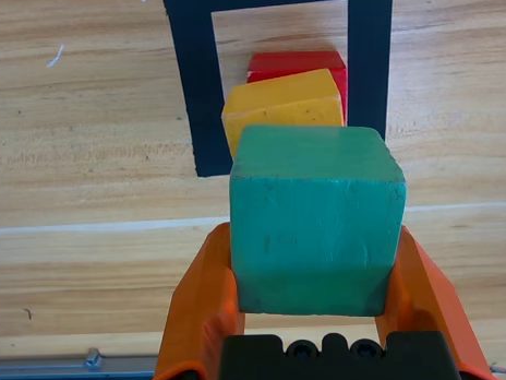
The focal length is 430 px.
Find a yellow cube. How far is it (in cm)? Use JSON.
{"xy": [287, 110], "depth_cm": 13.8}
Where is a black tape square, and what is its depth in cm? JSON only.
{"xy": [183, 66], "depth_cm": 20.8}
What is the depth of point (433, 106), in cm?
21.5
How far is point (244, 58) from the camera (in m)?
0.21
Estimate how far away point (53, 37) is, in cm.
20.3
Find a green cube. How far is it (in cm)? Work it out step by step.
Pixel: (317, 221)
Edges: (231, 215), (403, 219)
Apparent size = sqrt((403 - 231)**2 + (219 - 215)**2) = 172 px
True size ~ 4.0 cm
Depth = focal length * true size / apparent size = 430 * 4.0 / 172 = 10.0 cm
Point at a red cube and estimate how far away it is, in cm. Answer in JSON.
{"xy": [300, 61], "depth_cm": 18.6}
